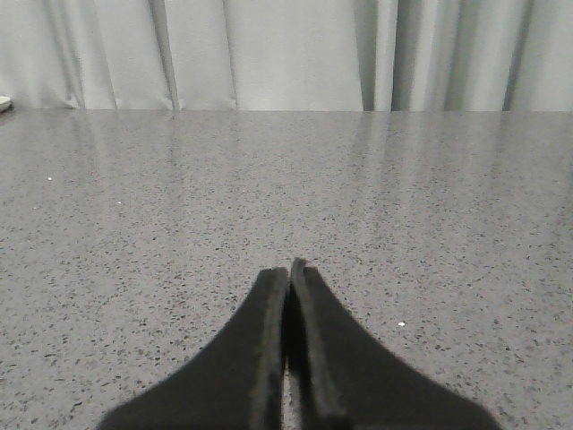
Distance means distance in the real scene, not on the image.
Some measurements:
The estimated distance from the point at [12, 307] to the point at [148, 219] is 11.4 cm.
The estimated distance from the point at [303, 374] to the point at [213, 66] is 61.1 cm.
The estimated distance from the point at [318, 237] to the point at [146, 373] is 15.1 cm.
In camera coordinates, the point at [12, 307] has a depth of 24.3 cm.
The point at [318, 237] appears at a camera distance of 31.4 cm.
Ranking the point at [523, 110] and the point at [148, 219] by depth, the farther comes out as the point at [523, 110].
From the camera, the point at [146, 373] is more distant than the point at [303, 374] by 11.6 cm.
